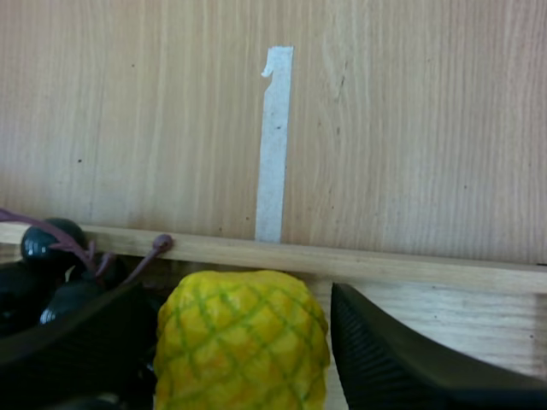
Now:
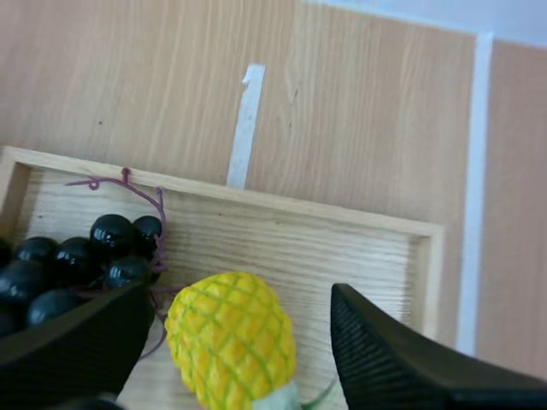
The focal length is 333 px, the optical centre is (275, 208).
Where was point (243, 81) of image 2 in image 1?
[263, 74]
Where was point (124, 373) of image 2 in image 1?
on the gripper
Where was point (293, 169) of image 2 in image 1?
[348, 197]
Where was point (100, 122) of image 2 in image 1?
[79, 160]
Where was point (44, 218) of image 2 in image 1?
hidden
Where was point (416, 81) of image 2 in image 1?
[533, 33]
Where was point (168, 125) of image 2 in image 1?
[167, 152]
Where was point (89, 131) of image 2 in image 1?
[67, 174]
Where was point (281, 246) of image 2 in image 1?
hidden
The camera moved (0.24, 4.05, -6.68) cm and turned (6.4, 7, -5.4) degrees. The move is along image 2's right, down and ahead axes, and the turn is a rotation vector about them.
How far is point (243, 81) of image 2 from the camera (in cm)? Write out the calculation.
Same point in image 1: (263, 74)
Lens distortion: small
Without the rotation = (263, 74) rotated by (-6.4, -7, 5.4) degrees = (234, 112)
Shift in y = 112 - 81 = 31 px
Pixels from centre = 112 - 208 = -96 px
Depth = (focal length × move down - pixels from centre × move ahead) / shift = (333 × 4.05 - (-96) × (-6.68)) / 31 = (1348.65 - 641.28) / 31 = 707.37 / 31 = 22.8 cm
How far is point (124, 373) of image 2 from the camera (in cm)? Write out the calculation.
Same point in image 1: it moves with the camera, so can't triangulate
Estimated depth ≈ 10.1 cm
